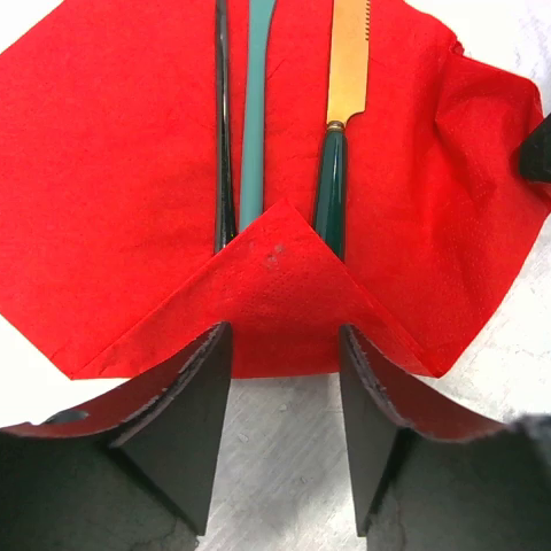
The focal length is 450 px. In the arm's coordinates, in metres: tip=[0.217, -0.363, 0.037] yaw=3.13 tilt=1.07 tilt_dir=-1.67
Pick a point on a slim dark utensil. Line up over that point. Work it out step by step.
Slim dark utensil: at (226, 232)
Spot straight below the gripper: (285, 333)
Offset right in the picture: about -0.021 m
Offset up in the picture: about 0.038 m
Picture right, in the arm's axes = (cos(yaw), sin(yaw)) = (cos(3.13), sin(3.13)) = (-1.000, 0.012)
Picture up, in the arm's axes = (-sin(yaw), cos(yaw)) = (-0.012, -1.000)
Move = offset right * picture right + offset up * picture up = -0.021 * (-1.000, 0.012) + 0.038 * (-0.012, -1.000) = (0.021, -0.038) m
New position = tip + move = (0.217, -0.363) + (0.021, -0.038) = (0.238, -0.401) m
Distance to move = sqrt(0.021^2 + (-0.038)^2) = 0.043 m
Lined up before moving (within 0.02 m)? 0.043 >= 0.02, so no
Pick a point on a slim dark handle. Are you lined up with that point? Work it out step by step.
Slim dark handle: at (331, 192)
Spot straight below the gripper: (285, 333)
Offset right in the picture: about 0.016 m
Offset up in the picture: about 0.053 m
Picture right, in the arm's axes = (cos(yaw), sin(yaw)) = (cos(3.13), sin(3.13)) = (-1.000, 0.012)
Picture up, in the arm's axes = (-sin(yaw), cos(yaw)) = (-0.012, -1.000)
Move = offset right * picture right + offset up * picture up = 0.016 * (-1.000, 0.012) + 0.053 * (-0.012, -1.000) = (-0.017, -0.053) m
New position = tip + move = (0.217, -0.363) + (-0.017, -0.053) = (0.200, -0.416) m
Distance to move = sqrt((-0.017)^2 + (-0.053)^2) = 0.056 m
Lined up (within 0.02 m)? 0.056 >= 0.02, so no
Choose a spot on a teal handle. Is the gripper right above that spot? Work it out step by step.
Teal handle: at (254, 100)
Spot straight below the gripper: (285, 333)
Offset right in the picture: about -0.013 m
Offset up in the picture: about 0.090 m
Picture right, in the arm's axes = (cos(yaw), sin(yaw)) = (cos(3.13), sin(3.13)) = (-1.000, 0.012)
Picture up, in the arm's axes = (-sin(yaw), cos(yaw)) = (-0.012, -1.000)
Move = offset right * picture right + offset up * picture up = -0.013 * (-1.000, 0.012) + 0.090 * (-0.012, -1.000) = (0.012, -0.090) m
New position = tip + move = (0.217, -0.363) + (0.012, -0.090) = (0.229, -0.453) m
Distance to move = sqrt(0.012^2 + (-0.090)^2) = 0.091 m
Lined up (within 0.02 m)? 0.091 >= 0.02, so no
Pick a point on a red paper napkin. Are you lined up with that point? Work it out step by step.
Red paper napkin: at (76, 148)
Spot straight below the gripper: (285, 333)
Offset right in the picture: about -0.079 m
Offset up in the picture: about 0.068 m
Picture right, in the arm's axes = (cos(yaw), sin(yaw)) = (cos(3.13), sin(3.13)) = (-1.000, 0.012)
Picture up, in the arm's axes = (-sin(yaw), cos(yaw)) = (-0.012, -1.000)
Move = offset right * picture right + offset up * picture up = -0.079 * (-1.000, 0.012) + 0.068 * (-0.012, -1.000) = (0.078, -0.069) m
New position = tip + move = (0.217, -0.363) + (0.078, -0.069) = (0.295, -0.432) m
Distance to move = sqrt(0.078^2 + (-0.069)^2) = 0.104 m
Lined up (within 0.02 m)? 0.104 >= 0.02, so no
